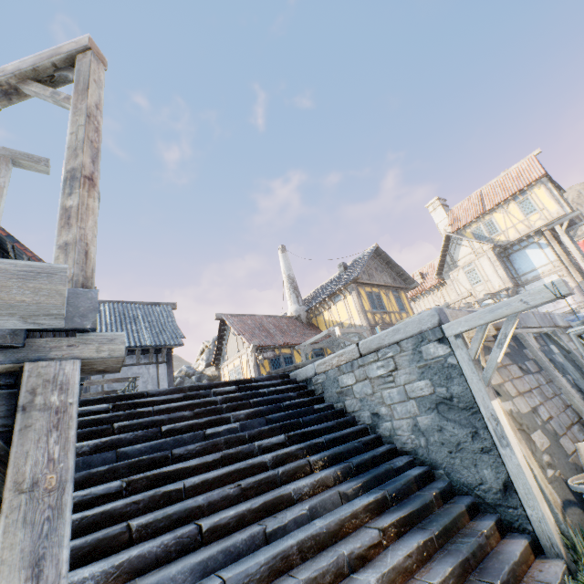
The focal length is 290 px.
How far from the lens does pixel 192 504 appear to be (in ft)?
10.6

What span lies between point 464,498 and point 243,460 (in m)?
3.08

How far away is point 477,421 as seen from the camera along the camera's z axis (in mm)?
4000

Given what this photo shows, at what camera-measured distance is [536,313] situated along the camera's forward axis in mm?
7727

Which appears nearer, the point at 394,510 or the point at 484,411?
the point at 394,510

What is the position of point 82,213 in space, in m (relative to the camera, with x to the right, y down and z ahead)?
(-1.60, -0.60, 2.22)

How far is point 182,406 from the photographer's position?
206 inches

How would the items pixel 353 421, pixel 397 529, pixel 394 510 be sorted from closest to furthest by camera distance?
pixel 397 529
pixel 394 510
pixel 353 421

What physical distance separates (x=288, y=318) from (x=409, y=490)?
17077 millimetres

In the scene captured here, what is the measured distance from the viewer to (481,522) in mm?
3641

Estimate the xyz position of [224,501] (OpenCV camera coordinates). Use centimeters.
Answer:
(-78, 245, 341)

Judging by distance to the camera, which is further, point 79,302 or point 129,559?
point 129,559

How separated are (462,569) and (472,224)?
2542 centimetres

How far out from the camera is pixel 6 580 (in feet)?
3.92

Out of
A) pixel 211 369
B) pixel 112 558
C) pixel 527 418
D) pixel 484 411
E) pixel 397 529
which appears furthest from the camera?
pixel 211 369

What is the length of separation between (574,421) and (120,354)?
24.7 feet

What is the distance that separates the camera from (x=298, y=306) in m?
21.6

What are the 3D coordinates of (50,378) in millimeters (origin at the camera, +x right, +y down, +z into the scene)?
(-1384, 495, 1675)

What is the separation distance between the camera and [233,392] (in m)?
6.11

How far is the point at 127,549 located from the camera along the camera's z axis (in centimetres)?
275

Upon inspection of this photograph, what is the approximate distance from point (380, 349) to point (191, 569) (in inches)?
156

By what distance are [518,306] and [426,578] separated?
314 centimetres

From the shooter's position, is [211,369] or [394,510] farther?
[211,369]
